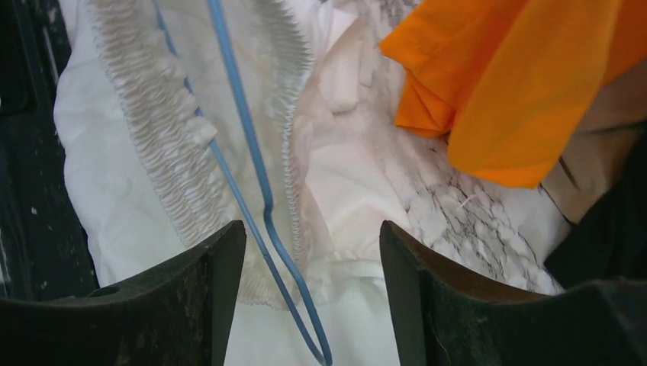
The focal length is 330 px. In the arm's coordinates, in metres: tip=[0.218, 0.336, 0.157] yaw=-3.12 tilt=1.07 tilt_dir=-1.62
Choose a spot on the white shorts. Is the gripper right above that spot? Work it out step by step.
White shorts: at (343, 183)
Going straight down, the gripper lands at: (302, 236)
Offset right in the picture: about 0.037 m
Offset up in the picture: about 0.048 m
Picture right, in the arm's axes = (cos(yaw), sin(yaw)) = (cos(-3.12), sin(-3.12)) = (-1.000, -0.022)
Picture up, in the arm's axes = (-sin(yaw), cos(yaw)) = (0.022, -1.000)
Move = offset right * picture right + offset up * picture up = 0.037 * (-1.000, -0.022) + 0.048 * (0.022, -1.000) = (-0.036, -0.049) m
Goal = tip + move = (0.218, 0.336) + (-0.036, -0.049) = (0.182, 0.287) m
Distance to move = sqrt((-0.036)^2 + (-0.049)^2) = 0.061 m
Lined up (within 0.02 m)? 0.061 >= 0.02, so no
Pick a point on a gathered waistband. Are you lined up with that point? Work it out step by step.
Gathered waistband: at (164, 145)
Going straight down, the gripper lands at: (302, 236)
Offset right in the picture: about -0.075 m
Offset up in the picture: about 0.043 m
Picture right, in the arm's axes = (cos(yaw), sin(yaw)) = (cos(-3.12), sin(-3.12)) = (-1.000, -0.022)
Picture up, in the arm's axes = (-sin(yaw), cos(yaw)) = (0.022, -1.000)
Move = offset right * picture right + offset up * picture up = -0.075 * (-1.000, -0.022) + 0.043 * (0.022, -1.000) = (0.076, -0.041) m
Goal = tip + move = (0.218, 0.336) + (0.076, -0.041) = (0.294, 0.295) m
Distance to move = sqrt(0.076^2 + (-0.041)^2) = 0.086 m
Lined up (within 0.02 m)? 0.086 >= 0.02, so no
